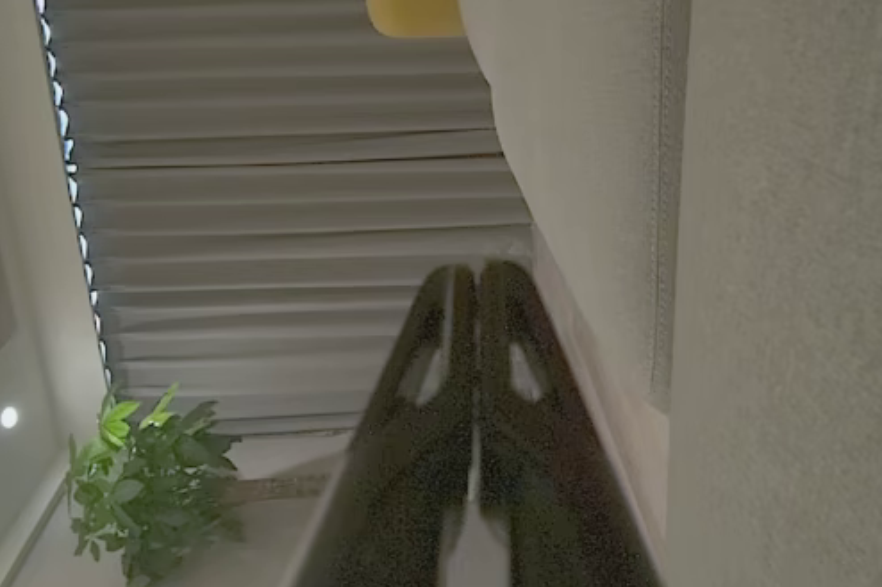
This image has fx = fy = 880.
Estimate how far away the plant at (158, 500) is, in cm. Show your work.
Real size ≈ 58.7 cm
Opposite edges: (70, 513), (229, 491)
Apparent size = sqrt((229 - 70)^2 + (513 - 491)^2) = 161 px
Distance = focal length * real size / apparent size = 880 * 58.7 / 161 = 320.8 cm
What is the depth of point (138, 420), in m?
3.518
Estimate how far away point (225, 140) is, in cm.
374.6
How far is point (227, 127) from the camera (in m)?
3.731
